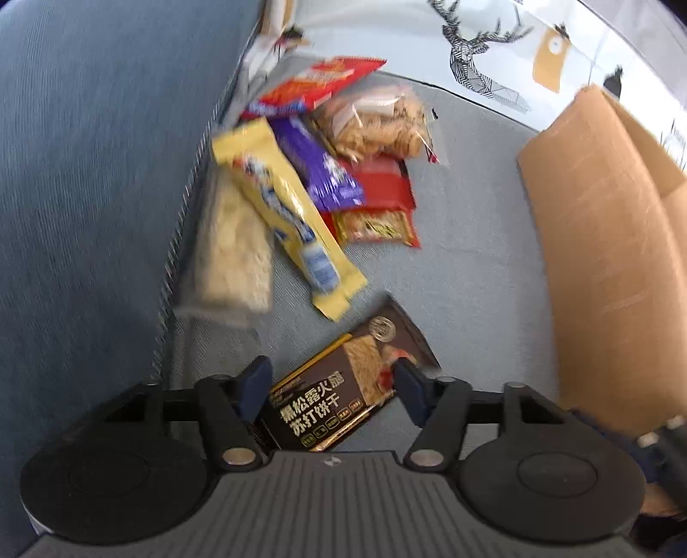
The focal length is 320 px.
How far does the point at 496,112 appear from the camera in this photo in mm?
304

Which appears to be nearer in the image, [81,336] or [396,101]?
[81,336]

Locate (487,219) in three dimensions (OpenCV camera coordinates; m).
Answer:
(0.126, -0.057, 0.241)

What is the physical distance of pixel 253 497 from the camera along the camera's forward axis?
48 millimetres

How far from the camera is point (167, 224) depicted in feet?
0.448

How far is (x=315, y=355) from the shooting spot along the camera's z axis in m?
0.164

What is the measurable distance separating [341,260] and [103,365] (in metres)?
0.128

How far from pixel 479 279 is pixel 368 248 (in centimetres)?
8.8

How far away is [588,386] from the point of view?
17.6 cm

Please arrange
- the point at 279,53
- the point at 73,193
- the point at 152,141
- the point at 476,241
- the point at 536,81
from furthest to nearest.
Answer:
the point at 536,81 → the point at 279,53 → the point at 476,241 → the point at 152,141 → the point at 73,193

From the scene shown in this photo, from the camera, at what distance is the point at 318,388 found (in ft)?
0.504

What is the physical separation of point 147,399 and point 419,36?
0.457 metres

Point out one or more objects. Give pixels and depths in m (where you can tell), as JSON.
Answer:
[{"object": "grey sofa seat", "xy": [472, 258], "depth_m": 0.224}, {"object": "clear biscuit bag", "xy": [378, 120]}, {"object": "blue armrest", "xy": [86, 172], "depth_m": 0.068}, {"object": "yellow packet", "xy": [288, 215], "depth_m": 0.156}, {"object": "dark brown cracker packet", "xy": [339, 386], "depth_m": 0.156}]

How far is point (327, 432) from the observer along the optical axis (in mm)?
146

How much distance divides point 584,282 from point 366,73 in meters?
0.257

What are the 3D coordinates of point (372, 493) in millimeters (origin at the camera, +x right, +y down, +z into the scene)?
(7, 39, 50)

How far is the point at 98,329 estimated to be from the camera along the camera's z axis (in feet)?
0.260

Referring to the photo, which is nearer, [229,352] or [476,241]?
[229,352]
